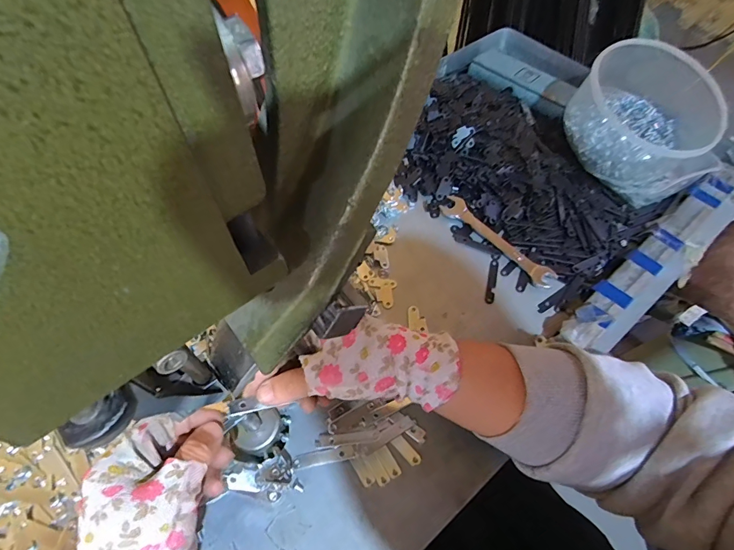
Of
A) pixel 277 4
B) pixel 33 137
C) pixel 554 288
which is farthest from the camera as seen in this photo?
pixel 554 288

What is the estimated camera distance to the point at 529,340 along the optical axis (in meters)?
0.380

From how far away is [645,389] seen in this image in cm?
28.2

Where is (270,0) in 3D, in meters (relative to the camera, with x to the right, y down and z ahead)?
(-0.026, -0.073, 0.110)

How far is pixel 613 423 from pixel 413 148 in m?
0.368

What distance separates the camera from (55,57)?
0.215 ft

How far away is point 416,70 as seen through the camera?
0.120 m

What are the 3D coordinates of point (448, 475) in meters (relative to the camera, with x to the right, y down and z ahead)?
(0.065, 0.160, 0.316)

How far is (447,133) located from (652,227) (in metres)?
0.252

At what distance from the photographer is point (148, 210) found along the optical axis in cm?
9.4

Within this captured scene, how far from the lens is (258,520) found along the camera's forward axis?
0.301 m

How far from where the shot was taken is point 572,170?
477mm

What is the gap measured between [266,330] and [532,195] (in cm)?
37.7

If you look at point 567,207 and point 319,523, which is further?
point 567,207

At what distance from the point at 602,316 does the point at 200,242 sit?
0.370 meters

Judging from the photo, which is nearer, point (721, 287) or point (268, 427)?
point (268, 427)

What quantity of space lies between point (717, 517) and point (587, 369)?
10.3 centimetres

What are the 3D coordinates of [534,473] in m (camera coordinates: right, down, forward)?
(0.122, 0.145, 0.289)

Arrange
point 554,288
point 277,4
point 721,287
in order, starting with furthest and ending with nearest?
point 721,287, point 554,288, point 277,4

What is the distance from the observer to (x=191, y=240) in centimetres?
10.8

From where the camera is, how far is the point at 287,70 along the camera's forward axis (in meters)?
0.126

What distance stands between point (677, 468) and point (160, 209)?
323mm

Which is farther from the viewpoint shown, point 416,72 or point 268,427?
point 268,427
